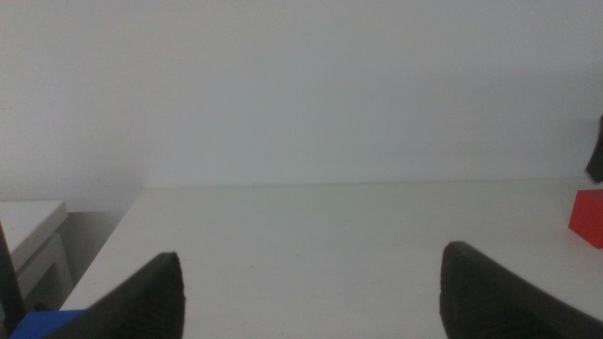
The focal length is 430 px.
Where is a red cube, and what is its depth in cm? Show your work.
Location: (587, 213)
Opposite edges: (586, 190), (586, 239)
Size in pixels = 239 - 190 = 49 px
Real size: about 5.8 cm
Distance from the camera = focal length * real size / size in pixels = 430 * 5.8 / 49 = 50.9 cm
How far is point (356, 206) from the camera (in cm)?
59.8
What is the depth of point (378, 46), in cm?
58.8
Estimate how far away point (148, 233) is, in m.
0.544
